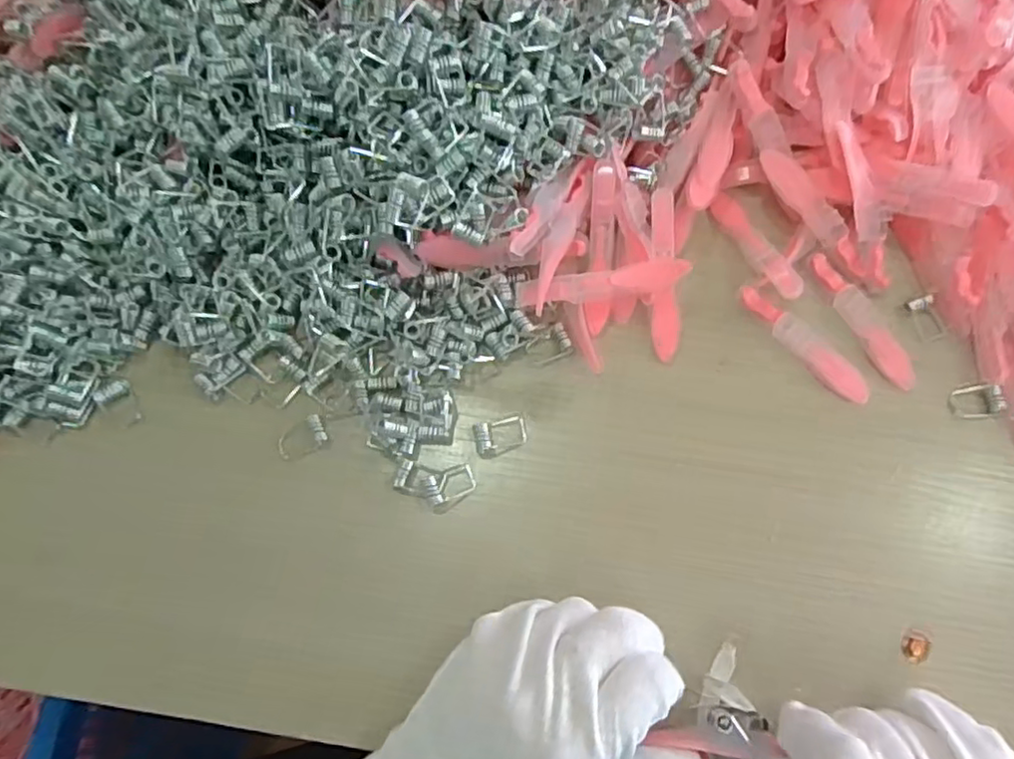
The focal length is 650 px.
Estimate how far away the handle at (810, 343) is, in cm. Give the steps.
Opposite edges: (741, 288), (867, 402)
Actual span: about 8.0 cm
Span in pixels = sqrt((867 - 741)^2 + (402 - 288)^2) = 170 px
Distance from the camera = focal length * actual span / span in pixels = 650 * 8.0 / 170 = 30.6 cm
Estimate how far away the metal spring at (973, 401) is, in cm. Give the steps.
Opposite edges: (947, 404), (1004, 399)
Actual span: about 2.6 cm
Span in pixels = sqrt((1004 - 947)^2 + (404 - 399)^2) = 57 px
Distance from the camera = focal length * actual span / span in pixels = 650 * 2.6 / 57 = 29.6 cm
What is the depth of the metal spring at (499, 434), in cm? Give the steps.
Opposite edges: (474, 444), (527, 432)
Actual span: about 2.5 cm
Span in pixels = sqrt((527 - 474)^2 + (444 - 432)^2) = 54 px
Distance from the camera = focal length * actual span / span in pixels = 650 * 2.5 / 54 = 30.1 cm
